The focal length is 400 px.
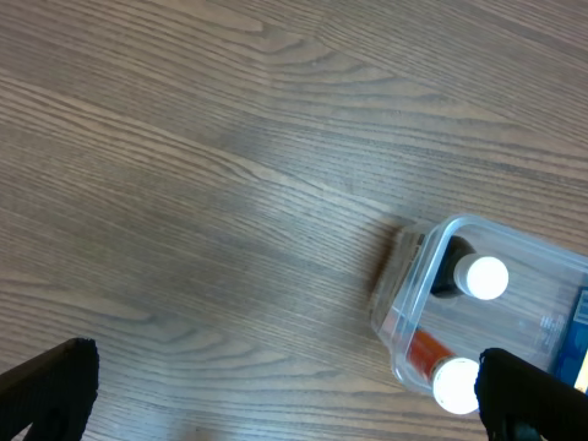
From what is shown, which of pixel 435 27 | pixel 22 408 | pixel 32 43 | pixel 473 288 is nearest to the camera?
pixel 22 408

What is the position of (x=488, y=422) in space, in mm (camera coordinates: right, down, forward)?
(45, 46, 91)

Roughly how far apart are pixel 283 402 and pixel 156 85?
315 mm

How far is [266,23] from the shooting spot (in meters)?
0.361

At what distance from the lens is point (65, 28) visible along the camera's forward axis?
0.341 metres

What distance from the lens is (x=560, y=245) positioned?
0.404 m

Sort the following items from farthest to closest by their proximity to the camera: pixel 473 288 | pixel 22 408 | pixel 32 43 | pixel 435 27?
pixel 435 27 > pixel 32 43 > pixel 473 288 > pixel 22 408

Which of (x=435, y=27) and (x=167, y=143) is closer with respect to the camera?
(x=167, y=143)

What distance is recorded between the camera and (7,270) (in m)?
0.342

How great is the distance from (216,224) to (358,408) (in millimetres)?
224

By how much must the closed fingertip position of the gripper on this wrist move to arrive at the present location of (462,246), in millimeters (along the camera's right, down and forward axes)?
(131, -14, 210)

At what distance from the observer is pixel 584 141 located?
40.2 centimetres

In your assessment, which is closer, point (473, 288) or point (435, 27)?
point (473, 288)

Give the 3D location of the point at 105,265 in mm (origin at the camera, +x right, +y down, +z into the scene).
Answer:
(-169, 40, 352)

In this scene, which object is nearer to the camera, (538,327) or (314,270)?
(314,270)

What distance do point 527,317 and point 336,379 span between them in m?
0.203

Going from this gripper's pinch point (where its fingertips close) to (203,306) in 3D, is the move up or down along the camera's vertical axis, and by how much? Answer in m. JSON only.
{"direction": "down", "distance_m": 0.045}

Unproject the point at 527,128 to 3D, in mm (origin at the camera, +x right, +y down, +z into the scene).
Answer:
(230, -91, 395)

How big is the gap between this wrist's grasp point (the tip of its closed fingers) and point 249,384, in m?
0.303

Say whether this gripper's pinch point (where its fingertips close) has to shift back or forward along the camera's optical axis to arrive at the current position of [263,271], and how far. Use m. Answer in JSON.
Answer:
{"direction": "forward", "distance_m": 0.274}

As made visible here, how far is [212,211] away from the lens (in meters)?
0.361

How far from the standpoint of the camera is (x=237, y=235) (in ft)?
1.197

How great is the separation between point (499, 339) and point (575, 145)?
0.210m

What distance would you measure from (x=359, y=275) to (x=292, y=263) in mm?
65

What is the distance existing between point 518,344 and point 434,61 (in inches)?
11.51

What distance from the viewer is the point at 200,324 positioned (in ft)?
1.193

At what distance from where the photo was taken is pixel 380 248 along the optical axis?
0.381m
